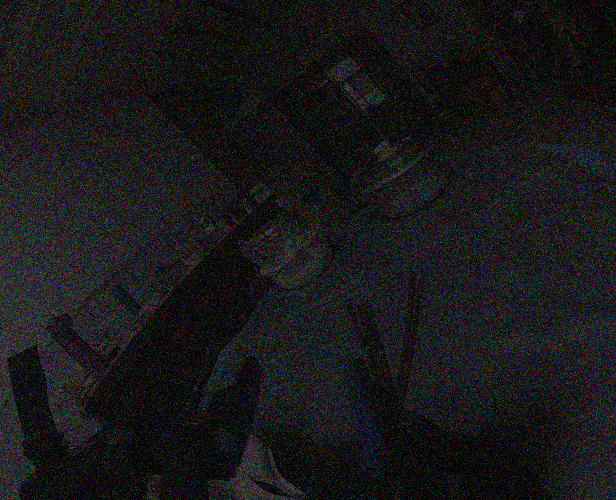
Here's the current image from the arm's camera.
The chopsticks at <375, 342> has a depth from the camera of 0.318 meters.
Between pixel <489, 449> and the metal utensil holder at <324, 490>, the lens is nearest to pixel <489, 449>.
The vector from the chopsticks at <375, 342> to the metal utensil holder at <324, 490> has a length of 0.226 meters.
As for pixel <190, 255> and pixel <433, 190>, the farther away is pixel <190, 255>.
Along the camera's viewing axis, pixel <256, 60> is 3.890 meters out.
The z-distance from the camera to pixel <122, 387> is 0.418 meters.
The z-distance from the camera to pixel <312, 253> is 0.608 meters.
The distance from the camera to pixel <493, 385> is 0.171 meters.
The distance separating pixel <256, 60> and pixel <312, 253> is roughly 4.680 meters.
